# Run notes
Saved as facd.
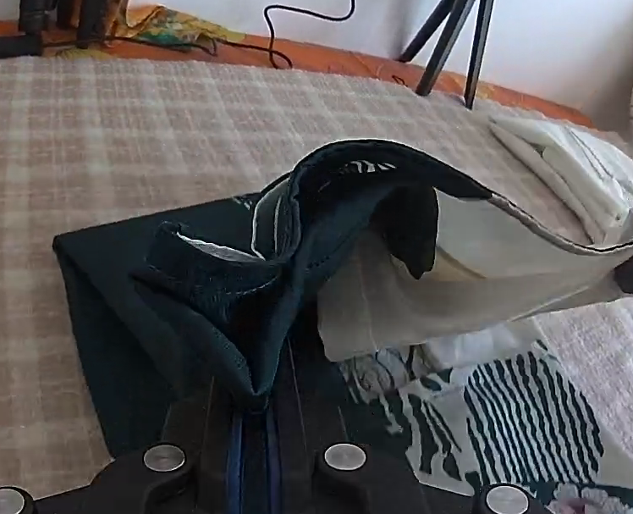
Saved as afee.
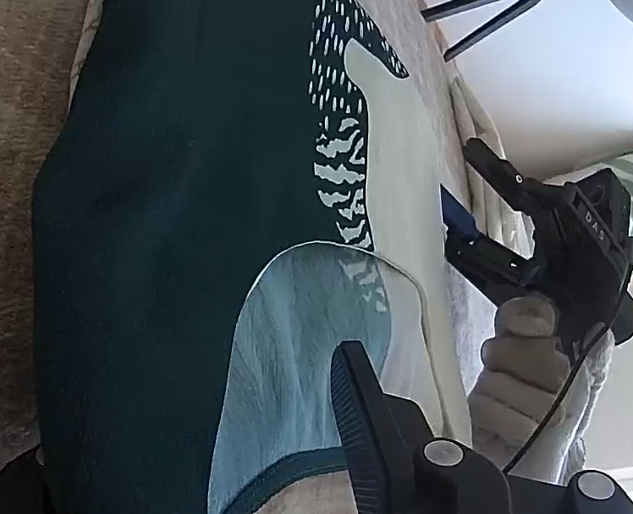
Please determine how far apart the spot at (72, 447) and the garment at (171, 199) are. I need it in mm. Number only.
56
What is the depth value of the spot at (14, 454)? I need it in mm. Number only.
77
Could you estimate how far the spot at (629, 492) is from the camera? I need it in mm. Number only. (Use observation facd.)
223
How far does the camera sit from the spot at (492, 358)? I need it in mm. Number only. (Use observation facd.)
256
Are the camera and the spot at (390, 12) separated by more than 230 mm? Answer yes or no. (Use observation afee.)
Yes
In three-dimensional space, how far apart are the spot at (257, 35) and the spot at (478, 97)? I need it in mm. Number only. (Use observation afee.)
681
